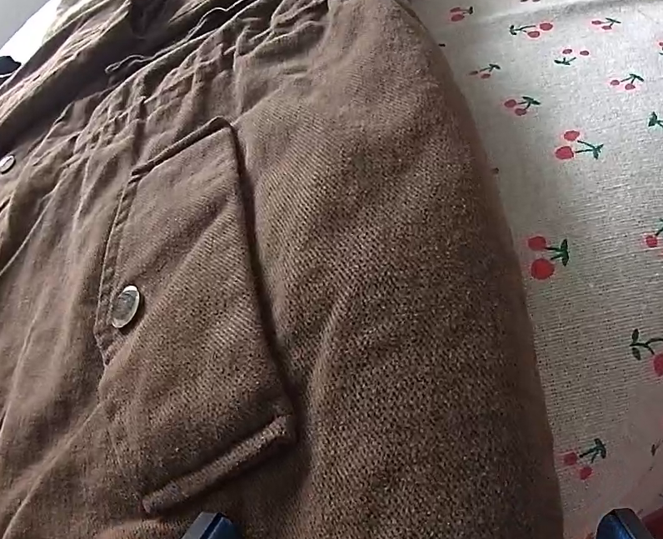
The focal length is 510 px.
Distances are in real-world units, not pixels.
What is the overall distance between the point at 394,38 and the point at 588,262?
4.29 inches

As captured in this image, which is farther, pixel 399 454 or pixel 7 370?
pixel 7 370

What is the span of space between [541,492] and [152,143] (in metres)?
0.215

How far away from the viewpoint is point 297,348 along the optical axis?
0.124 m

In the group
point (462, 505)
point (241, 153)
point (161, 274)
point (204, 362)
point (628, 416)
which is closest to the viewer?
point (462, 505)

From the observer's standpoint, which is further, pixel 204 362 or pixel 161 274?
pixel 161 274

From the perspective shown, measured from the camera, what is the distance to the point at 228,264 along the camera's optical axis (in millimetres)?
151

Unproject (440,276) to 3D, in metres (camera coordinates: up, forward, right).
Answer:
(-0.001, 0.119, 0.025)

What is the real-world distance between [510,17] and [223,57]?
136 millimetres

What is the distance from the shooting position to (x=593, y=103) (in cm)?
15.7

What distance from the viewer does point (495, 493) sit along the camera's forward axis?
0.295 ft

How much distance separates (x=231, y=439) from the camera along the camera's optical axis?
0.120m

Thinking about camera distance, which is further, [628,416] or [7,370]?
[7,370]

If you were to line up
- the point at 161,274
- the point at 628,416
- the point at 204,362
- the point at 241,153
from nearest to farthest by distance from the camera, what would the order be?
the point at 628,416
the point at 204,362
the point at 161,274
the point at 241,153

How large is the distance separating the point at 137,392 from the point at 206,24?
0.787 ft

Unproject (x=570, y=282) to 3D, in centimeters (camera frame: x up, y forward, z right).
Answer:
(-0.2, 12.7, 6.3)

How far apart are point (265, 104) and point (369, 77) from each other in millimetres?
42

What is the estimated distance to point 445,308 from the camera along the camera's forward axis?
114 mm

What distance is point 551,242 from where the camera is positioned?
0.441 feet

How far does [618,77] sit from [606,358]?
111 mm

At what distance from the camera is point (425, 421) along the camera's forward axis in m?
0.102

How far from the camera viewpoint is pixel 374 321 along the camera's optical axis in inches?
4.61

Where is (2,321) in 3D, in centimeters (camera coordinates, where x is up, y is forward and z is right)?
(-1.6, 22.3, -16.9)
